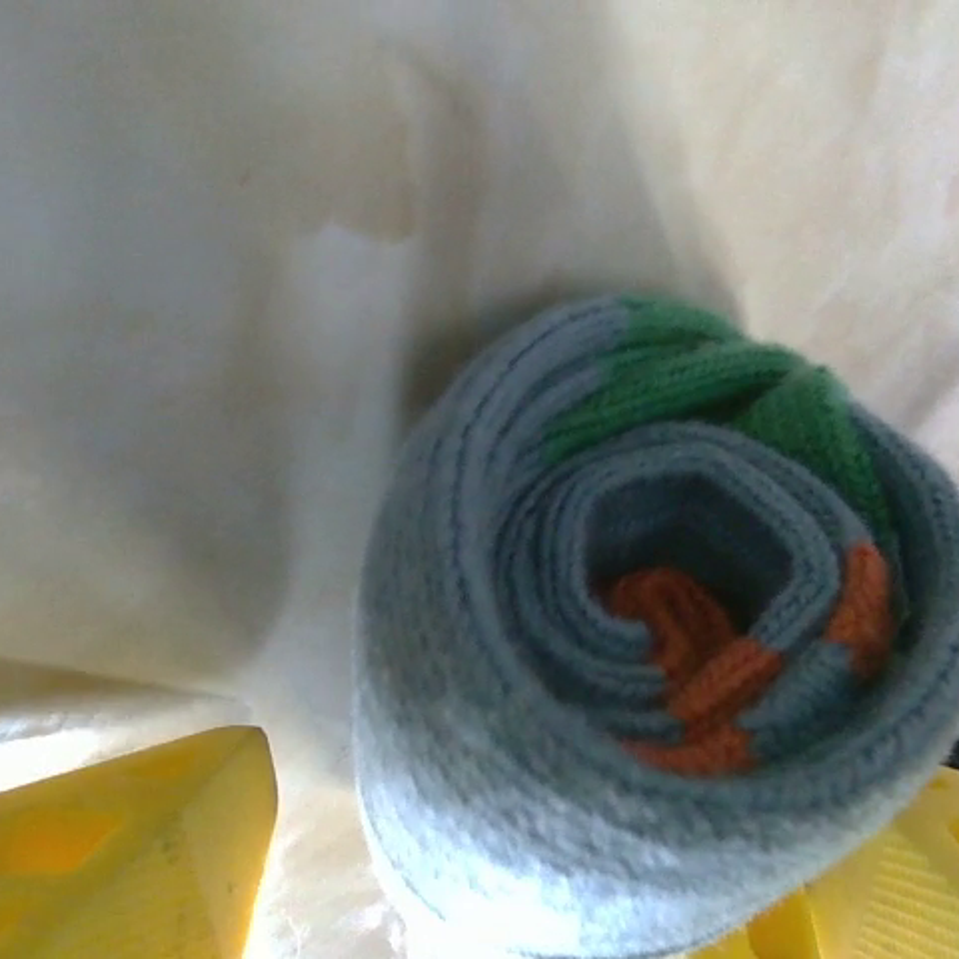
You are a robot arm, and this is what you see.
Vertically, in the tool's frame, how far is it from the tool tip's line to the tight roll seen at (642, 708)?
For the arm to point straight at the tight roll seen at (642, 708), its up/down shift in the gripper's own frame is 0.027 m up.

how far sideways is the tight roll seen at (642, 708) from the tool tip
The lateral move that lines the hand up with the tight roll seen at (642, 708) is 0.009 m right.

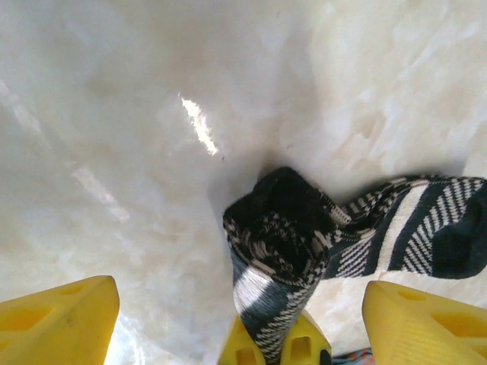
how far sideways is the black white-striped cloth sock seen at (421, 224) from the tool tip
The lateral move that lines the hand up with the black white-striped cloth sock seen at (421, 224) is 0.110 m right.

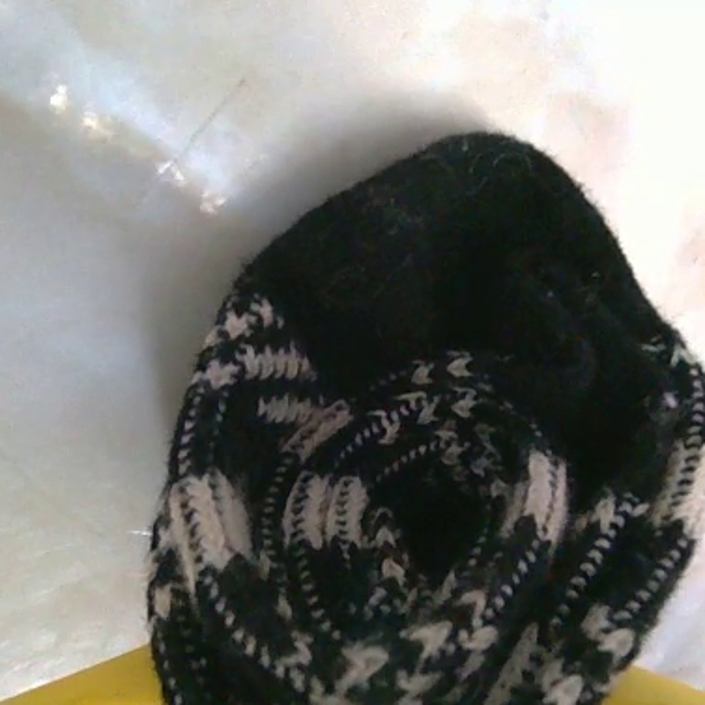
how far sideways is the black white-striped cloth sock seen at (444, 447) from the tool tip
The lateral move that lines the hand up with the black white-striped cloth sock seen at (444, 447) is 0.007 m right.

